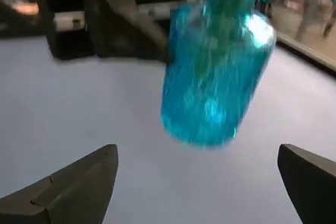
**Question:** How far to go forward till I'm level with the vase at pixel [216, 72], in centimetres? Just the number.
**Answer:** 4.4

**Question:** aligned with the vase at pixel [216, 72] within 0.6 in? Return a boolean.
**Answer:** False

